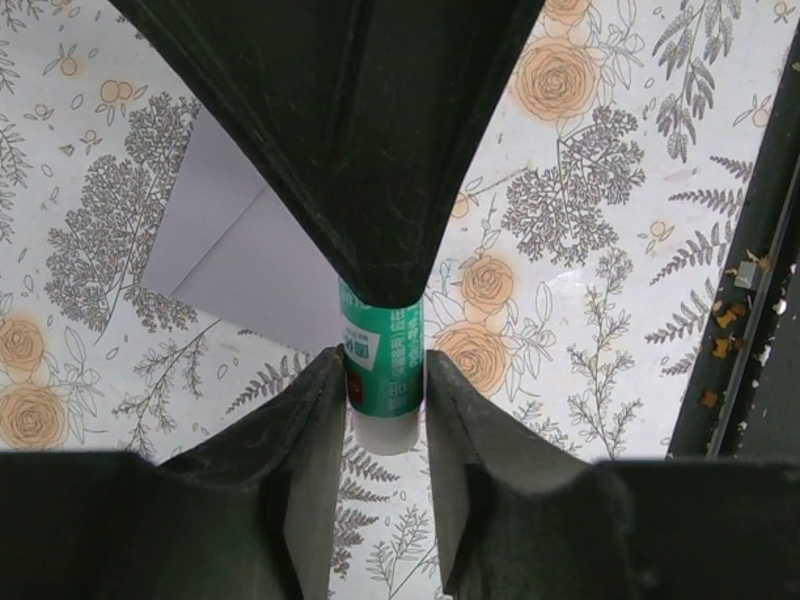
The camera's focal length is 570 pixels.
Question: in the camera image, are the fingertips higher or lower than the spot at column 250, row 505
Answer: Higher.

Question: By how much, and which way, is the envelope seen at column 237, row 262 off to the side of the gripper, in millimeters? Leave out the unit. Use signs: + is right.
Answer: -77

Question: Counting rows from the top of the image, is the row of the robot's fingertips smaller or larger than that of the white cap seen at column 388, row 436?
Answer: Smaller.

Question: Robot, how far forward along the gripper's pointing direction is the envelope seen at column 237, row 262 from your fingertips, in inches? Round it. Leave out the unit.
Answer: 5

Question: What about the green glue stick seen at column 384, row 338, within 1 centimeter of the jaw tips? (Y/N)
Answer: N.

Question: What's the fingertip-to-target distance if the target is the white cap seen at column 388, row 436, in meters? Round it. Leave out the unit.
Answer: 0.02

